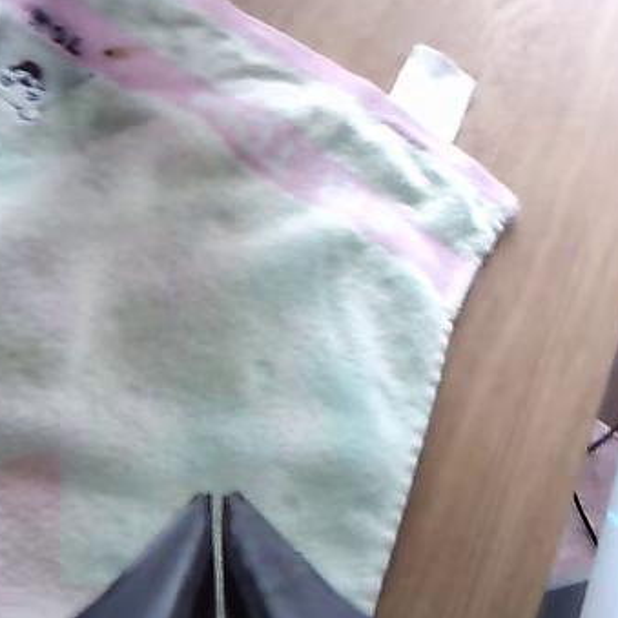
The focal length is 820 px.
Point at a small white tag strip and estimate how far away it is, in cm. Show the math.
Pixel: (434, 92)
Opposite edges: (400, 75), (465, 107)
Size in pixels = sqrt((465 - 400)^2 + (107 - 75)^2) = 72 px
Physical size ≈ 3.0 cm
Depth = focal length * physical size / size in pixels = 820 * 3.0 / 72 = 34.2 cm
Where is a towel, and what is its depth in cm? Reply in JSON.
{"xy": [53, 252], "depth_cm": 24.6}
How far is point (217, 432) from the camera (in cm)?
24.3
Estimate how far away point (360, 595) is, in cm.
24.2
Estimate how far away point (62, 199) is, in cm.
25.4
